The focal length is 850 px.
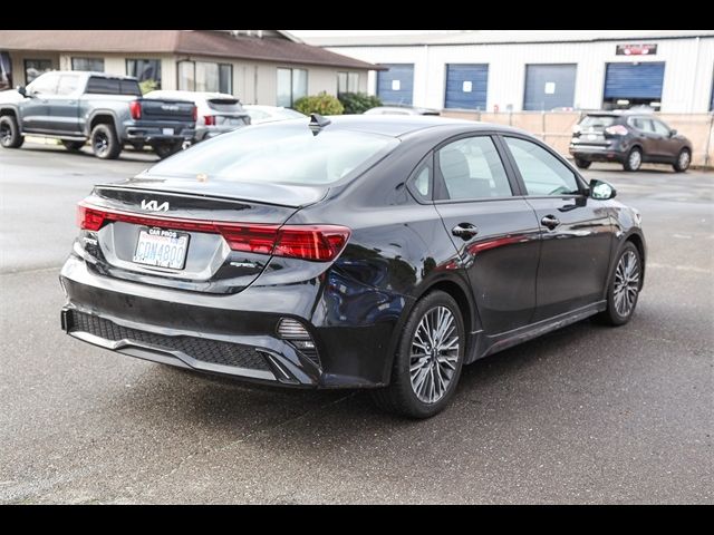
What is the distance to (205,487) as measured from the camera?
366 centimetres

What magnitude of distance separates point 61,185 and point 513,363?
1130 centimetres

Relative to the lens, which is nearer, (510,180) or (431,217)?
(431,217)

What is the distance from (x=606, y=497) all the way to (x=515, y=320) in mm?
1702

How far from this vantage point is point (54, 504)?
3.46 metres

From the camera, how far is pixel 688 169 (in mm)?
27750

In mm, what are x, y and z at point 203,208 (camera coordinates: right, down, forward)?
(-735, -281, 4059)

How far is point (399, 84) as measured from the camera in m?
51.7

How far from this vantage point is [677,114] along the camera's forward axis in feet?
97.2

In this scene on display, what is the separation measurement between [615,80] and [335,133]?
142 ft

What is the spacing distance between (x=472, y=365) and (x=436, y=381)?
1.08 meters

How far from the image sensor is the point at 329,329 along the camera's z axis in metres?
3.95

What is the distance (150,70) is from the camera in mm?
30844

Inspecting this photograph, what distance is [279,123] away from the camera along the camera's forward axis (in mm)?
5477

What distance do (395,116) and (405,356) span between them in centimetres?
189

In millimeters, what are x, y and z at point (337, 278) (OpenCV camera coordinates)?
(-91, 50, 3961)

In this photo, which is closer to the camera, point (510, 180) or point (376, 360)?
point (376, 360)

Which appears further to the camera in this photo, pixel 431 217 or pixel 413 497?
pixel 431 217

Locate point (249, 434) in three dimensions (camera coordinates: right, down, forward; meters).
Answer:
(-0.54, 0.84, 4.29)

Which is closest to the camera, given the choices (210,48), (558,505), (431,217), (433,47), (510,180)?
(558,505)

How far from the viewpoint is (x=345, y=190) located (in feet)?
13.9

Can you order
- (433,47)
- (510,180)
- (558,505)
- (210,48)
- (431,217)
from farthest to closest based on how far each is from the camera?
(433,47)
(210,48)
(510,180)
(431,217)
(558,505)

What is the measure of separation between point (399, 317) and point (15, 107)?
2093cm
